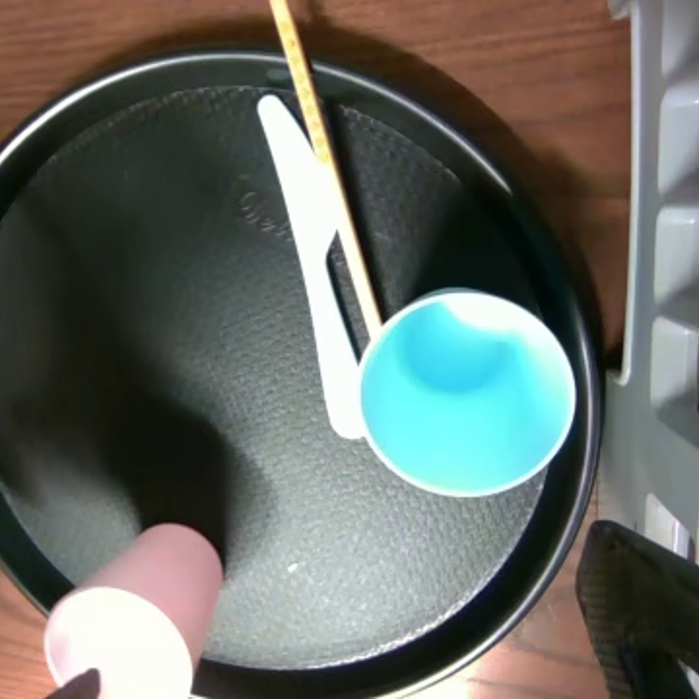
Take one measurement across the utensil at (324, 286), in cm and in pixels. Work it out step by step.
Actual size ≈ 16.8 cm
Edge pixels: (283, 104), (359, 437)
Size in the image = √((359 - 283)² + (437 - 104)²) = 342 px
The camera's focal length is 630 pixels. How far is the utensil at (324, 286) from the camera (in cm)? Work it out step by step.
Depth = focal length × actual size / size in the image = 630 × 16.8 / 342 = 30.9 cm
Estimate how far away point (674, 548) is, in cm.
23.3
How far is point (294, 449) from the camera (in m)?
0.34
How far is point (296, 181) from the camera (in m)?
0.30
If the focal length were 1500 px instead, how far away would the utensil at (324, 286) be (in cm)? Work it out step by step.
Depth = focal length × actual size / size in the image = 1500 × 16.8 / 342 = 73.7 cm
